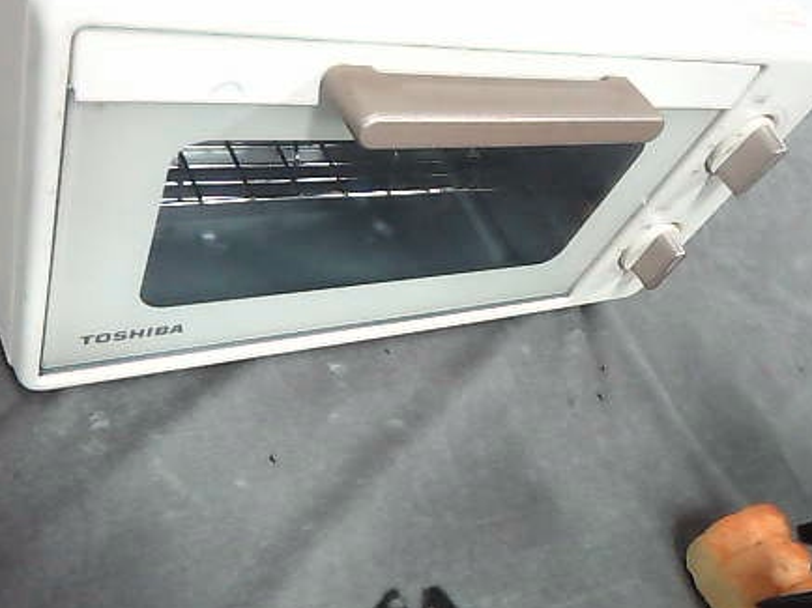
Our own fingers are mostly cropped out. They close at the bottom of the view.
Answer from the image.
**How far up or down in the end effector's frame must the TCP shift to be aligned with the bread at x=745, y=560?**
down: 152 mm

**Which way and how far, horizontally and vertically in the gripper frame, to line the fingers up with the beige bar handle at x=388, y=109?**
left: 8 mm and up: 67 mm

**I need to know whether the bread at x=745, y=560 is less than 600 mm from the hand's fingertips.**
yes

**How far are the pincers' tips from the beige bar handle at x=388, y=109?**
169 mm

